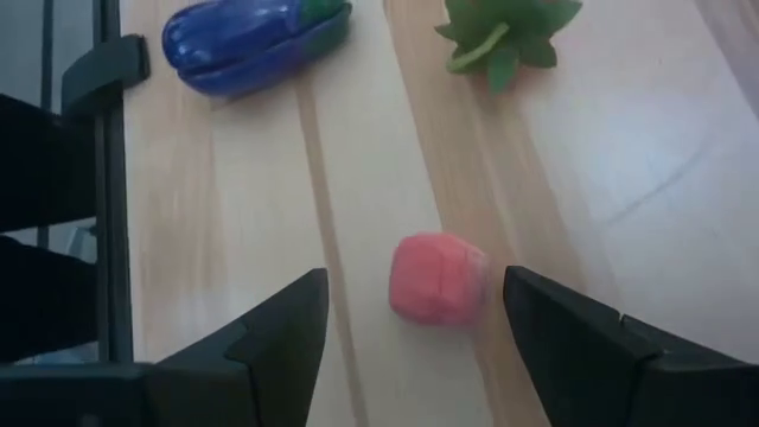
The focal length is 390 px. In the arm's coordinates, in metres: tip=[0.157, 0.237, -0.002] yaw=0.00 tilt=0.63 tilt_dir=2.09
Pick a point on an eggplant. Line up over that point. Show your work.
Eggplant: at (238, 42)
Where the gripper would land: (419, 281)
Gap right in the image ~ -0.065 m
Gap up in the image ~ 0.085 m
Image right, in the arm's axes = (cos(yaw), sin(yaw)) = (cos(0.00), sin(0.00)) = (1.000, 0.000)
Image up, in the arm's axes = (-sin(yaw), cos(yaw)) = (0.000, 1.000)
Move = gap right * image right + gap up * image up = -0.065 * (1.000, 0.000) + 0.085 * (0.000, 1.000) = (-0.065, 0.085) m
Goal = tip + move = (0.157, 0.237) + (-0.065, 0.085) = (0.092, 0.322) m
Distance to move = sqrt((-0.065)**2 + 0.085**2) = 0.107 m
Already lined up (within 0.02 m)? 0.107 >= 0.02, so no
